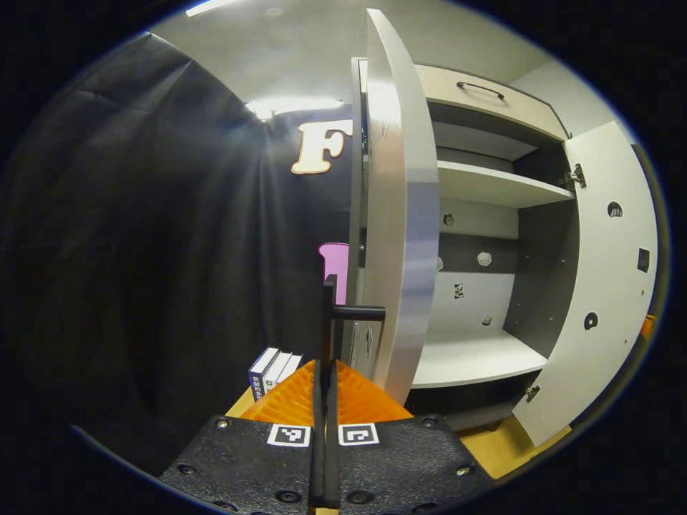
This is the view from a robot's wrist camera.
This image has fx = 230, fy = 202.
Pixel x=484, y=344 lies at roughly 20.4 inches from the camera.
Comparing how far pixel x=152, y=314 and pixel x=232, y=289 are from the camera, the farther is pixel x=232, y=289.
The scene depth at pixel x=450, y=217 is 23.8 inches.
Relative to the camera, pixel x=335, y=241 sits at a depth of 37.1 inches.
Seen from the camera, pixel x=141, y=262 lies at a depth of 16.6 inches.
